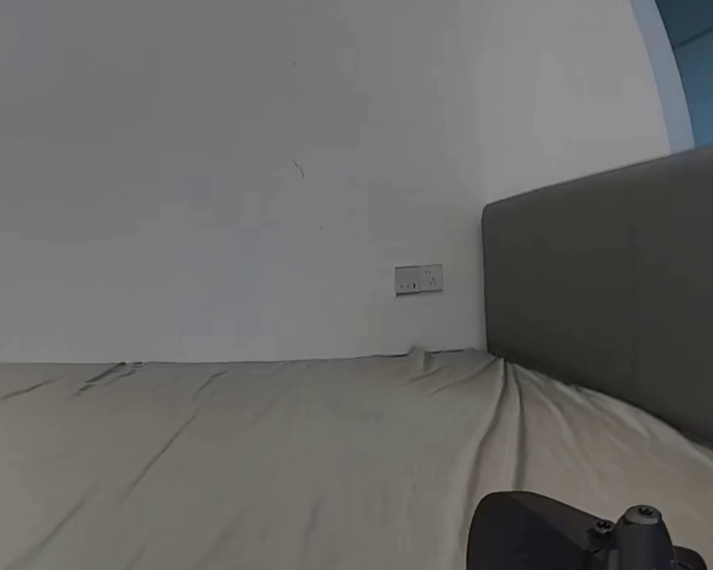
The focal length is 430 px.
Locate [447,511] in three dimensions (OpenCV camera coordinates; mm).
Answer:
(139, 300, 528)

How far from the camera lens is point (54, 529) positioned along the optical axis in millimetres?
396

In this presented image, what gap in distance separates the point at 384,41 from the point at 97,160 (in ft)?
3.669

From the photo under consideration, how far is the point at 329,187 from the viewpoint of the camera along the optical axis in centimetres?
140.1

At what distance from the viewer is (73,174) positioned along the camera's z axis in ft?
3.976

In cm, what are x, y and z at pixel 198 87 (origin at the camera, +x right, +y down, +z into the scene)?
(-50.8, -68.8, 129.0)

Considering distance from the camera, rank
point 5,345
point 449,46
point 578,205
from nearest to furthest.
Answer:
point 578,205 → point 5,345 → point 449,46

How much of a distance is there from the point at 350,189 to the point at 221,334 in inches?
25.55

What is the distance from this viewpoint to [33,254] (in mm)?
1192

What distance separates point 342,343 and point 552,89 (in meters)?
1.023

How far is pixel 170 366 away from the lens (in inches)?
50.62

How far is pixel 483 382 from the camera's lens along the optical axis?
110.2 centimetres

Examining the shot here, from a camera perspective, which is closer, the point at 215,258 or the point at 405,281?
the point at 215,258

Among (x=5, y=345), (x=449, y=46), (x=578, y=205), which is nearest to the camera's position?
(x=578, y=205)

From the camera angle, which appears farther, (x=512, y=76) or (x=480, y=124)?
(x=480, y=124)

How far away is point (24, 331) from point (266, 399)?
991 mm

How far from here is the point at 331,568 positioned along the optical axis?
412mm

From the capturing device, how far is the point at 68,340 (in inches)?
48.70

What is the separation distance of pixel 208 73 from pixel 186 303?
31.82 inches

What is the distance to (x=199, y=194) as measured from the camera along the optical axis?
4.307 feet

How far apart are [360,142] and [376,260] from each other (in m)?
0.405

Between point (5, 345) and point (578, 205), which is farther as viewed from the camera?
point (5, 345)

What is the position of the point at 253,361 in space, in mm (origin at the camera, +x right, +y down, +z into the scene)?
(-334, 255, 1358)
